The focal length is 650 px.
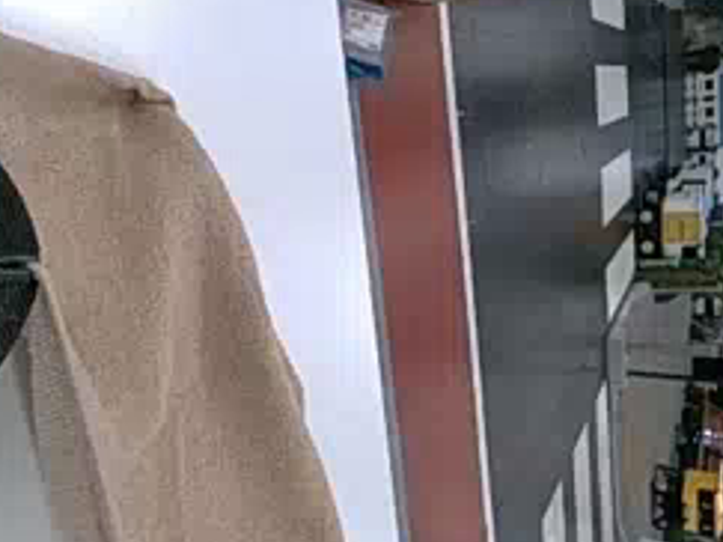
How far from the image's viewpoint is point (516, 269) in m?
3.926

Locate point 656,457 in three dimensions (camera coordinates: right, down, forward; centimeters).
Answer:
(383.9, 246.8, 928.5)

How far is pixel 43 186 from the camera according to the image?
0.892ft

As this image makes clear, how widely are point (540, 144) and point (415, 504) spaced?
2650 millimetres

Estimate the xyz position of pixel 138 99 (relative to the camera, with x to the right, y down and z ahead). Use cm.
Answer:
(-11.5, -8.9, 31.8)

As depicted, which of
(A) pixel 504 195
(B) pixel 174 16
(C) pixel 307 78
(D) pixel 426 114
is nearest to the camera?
(B) pixel 174 16

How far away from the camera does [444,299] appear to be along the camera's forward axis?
2922 millimetres

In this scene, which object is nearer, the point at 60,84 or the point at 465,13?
the point at 60,84

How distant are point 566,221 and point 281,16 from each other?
4.901m

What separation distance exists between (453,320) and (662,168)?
8.984m

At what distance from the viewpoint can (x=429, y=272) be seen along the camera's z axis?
2.766m

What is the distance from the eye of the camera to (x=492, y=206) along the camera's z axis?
11.557ft

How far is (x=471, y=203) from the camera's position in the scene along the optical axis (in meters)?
3.243

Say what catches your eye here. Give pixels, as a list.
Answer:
- towel [174,340]

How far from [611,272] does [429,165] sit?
4.627 meters

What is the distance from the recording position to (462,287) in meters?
3.125

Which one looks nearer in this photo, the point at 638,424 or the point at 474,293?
the point at 474,293

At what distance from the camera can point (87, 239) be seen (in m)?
0.291
